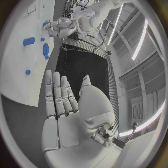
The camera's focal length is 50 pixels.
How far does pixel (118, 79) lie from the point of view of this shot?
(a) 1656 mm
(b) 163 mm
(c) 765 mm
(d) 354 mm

(a) 1656 mm

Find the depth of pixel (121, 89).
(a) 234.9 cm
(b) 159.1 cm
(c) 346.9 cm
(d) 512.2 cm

(b) 159.1 cm

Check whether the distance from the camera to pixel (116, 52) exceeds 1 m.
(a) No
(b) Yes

(b) Yes

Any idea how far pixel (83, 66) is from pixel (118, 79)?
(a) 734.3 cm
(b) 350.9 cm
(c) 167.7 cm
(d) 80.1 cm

(c) 167.7 cm

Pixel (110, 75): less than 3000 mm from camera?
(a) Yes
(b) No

(a) Yes

